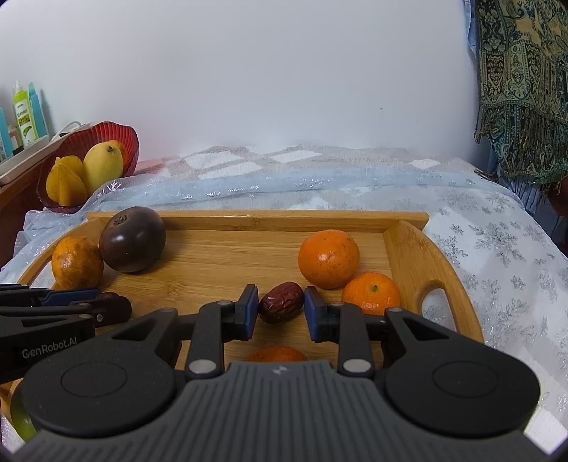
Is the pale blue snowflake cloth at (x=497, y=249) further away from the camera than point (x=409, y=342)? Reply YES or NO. YES
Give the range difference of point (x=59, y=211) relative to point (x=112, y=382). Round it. 27 centimetres
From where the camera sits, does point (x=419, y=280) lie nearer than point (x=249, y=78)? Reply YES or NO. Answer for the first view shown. YES
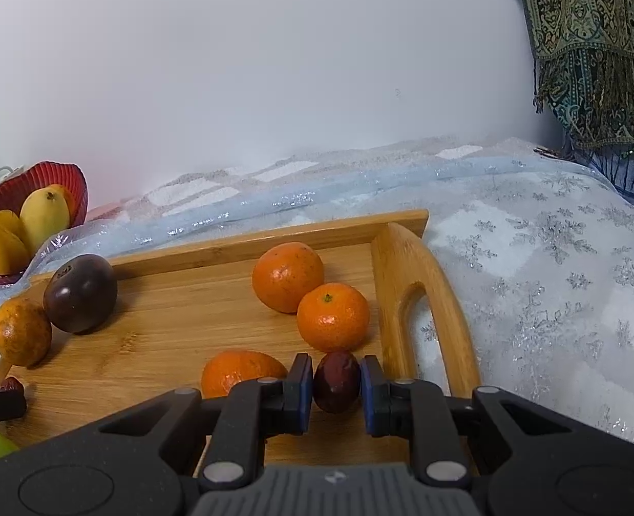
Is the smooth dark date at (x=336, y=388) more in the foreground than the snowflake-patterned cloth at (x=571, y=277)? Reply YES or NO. YES
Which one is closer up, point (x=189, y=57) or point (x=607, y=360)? point (x=607, y=360)
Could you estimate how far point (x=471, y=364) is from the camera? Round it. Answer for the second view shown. 13 centimetres
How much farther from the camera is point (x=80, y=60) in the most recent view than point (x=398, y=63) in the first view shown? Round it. 8 centimetres
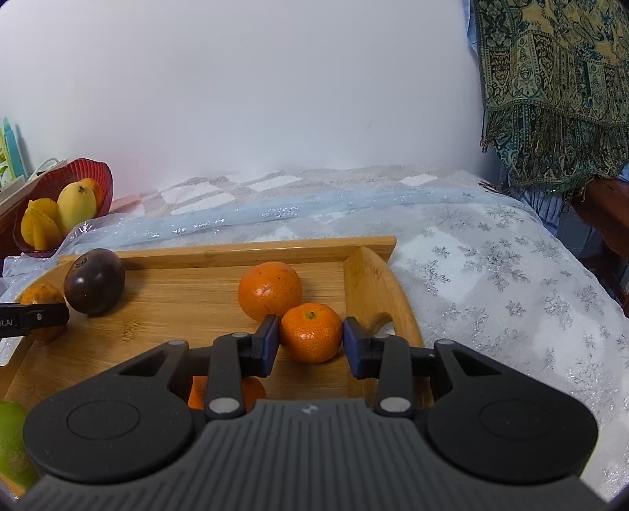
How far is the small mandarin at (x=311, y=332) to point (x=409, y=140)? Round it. 50 centimetres
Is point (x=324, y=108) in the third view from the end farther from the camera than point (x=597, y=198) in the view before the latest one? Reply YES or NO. YES
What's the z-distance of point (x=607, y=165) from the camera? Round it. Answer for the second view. 43 centimetres
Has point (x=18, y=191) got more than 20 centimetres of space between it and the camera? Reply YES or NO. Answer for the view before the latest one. YES
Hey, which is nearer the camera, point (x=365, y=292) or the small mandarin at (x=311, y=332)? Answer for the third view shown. the small mandarin at (x=311, y=332)
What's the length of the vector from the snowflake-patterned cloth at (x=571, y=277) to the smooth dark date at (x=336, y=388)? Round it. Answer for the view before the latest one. 19 centimetres
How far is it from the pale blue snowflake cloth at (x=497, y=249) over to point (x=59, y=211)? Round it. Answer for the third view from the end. 60 centimetres
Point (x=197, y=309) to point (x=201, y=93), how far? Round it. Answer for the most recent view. 46 centimetres
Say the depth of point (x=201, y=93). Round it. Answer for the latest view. 48 centimetres
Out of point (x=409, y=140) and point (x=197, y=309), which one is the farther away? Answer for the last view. point (x=409, y=140)
